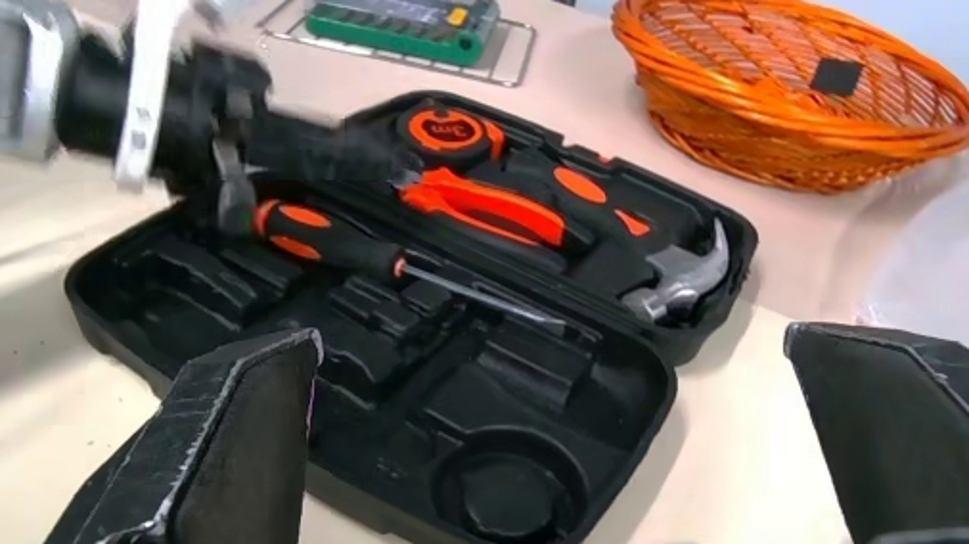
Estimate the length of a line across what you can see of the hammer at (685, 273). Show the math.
Physical size ≈ 3.4 cm
Edges: (659, 251), (708, 294)
Apparent size = √((708 - 659)² + (294 - 251)²) = 65 px
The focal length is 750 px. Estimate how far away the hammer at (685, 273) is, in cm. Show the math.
Depth = focal length × physical size / apparent size = 750 × 3.4 / 65 = 39.2 cm
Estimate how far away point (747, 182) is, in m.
0.52
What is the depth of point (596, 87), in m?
0.62
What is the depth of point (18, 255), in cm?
35.2
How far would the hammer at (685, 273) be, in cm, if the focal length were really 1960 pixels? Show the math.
Depth = focal length × physical size / apparent size = 1960 × 3.4 / 65 = 102.5 cm
